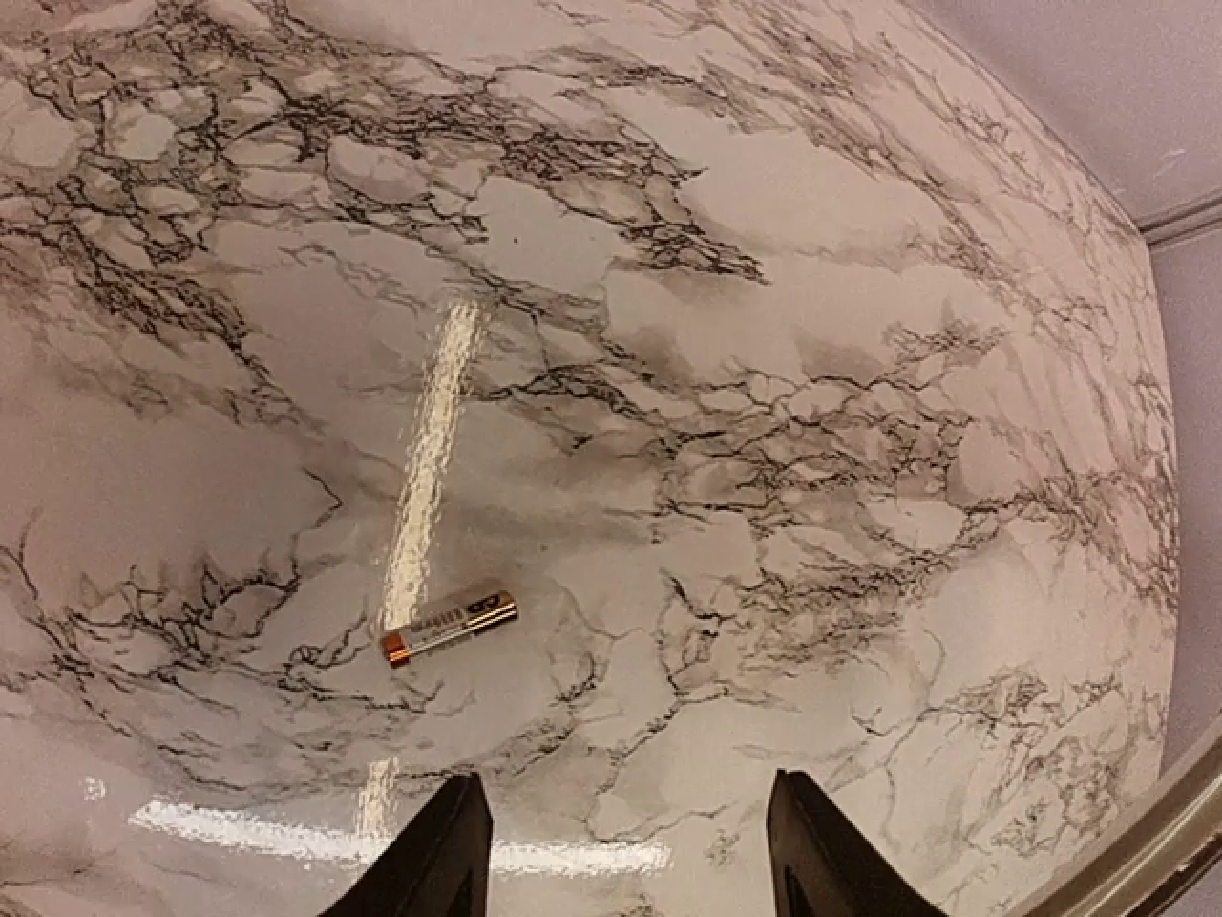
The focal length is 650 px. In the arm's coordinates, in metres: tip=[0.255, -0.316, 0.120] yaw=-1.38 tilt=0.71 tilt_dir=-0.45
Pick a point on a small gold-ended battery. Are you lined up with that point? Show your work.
Small gold-ended battery: pixel (493, 610)
Where the gripper would land if lowered vertically: (469, 684)
Offset right in the image ≈ 0.008 m
Offset up in the image ≈ 0.024 m
Image right, in the arm's axes = (cos(yaw), sin(yaw)) = (cos(-1.38), sin(-1.38)) = (0.190, -0.982)
Image up, in the arm's axes = (-sin(yaw), cos(yaw)) = (0.982, 0.190)
Move = offset right × image right + offset up × image up = 0.008 × (0.190, -0.982) + 0.024 × (0.982, 0.190) = (0.025, -0.003) m
Goal = tip + move = (0.255, -0.316) + (0.025, -0.003) = (0.280, -0.319) m
Length of the move = √(0.025² + (-0.003)²) = 0.025 m
Lined up (within 0.02 m)? 0.025 ≥ 0.02, so no
